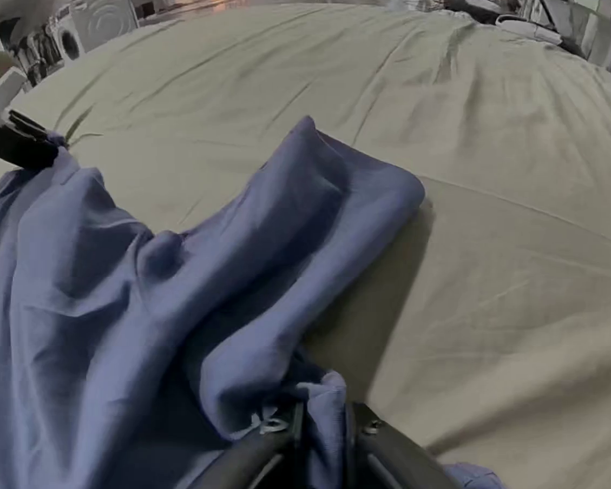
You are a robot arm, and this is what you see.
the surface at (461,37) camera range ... 43 cm
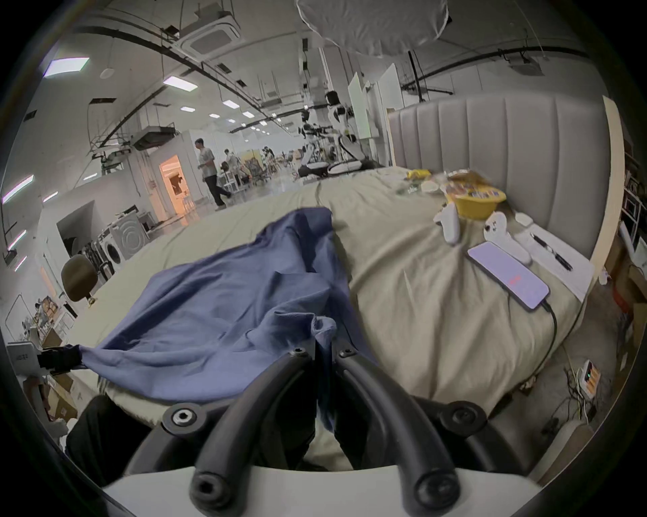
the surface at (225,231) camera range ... 65 cm
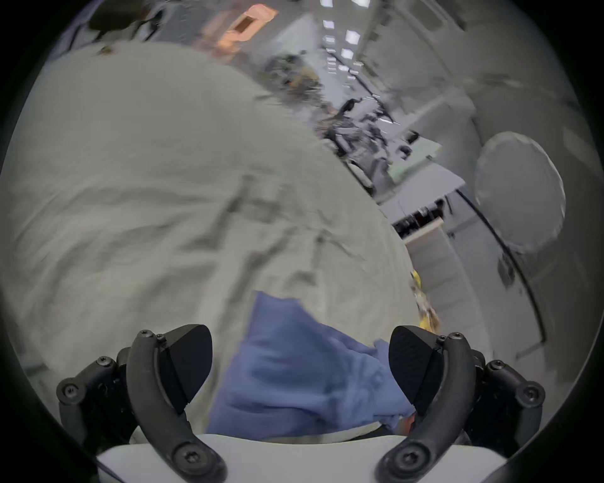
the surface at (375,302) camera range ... 43 cm
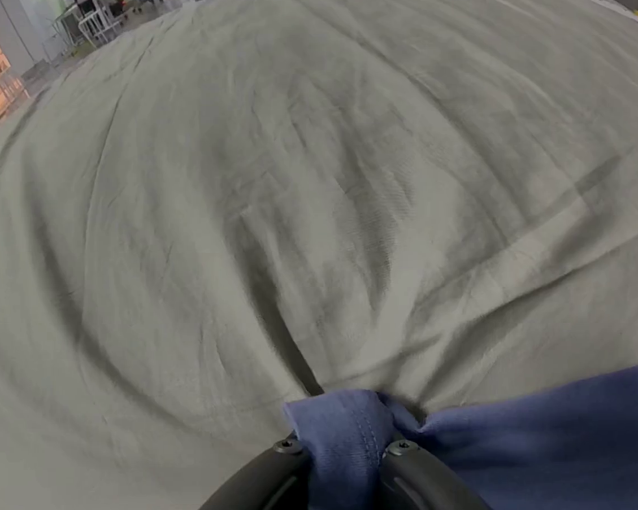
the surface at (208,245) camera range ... 14 cm
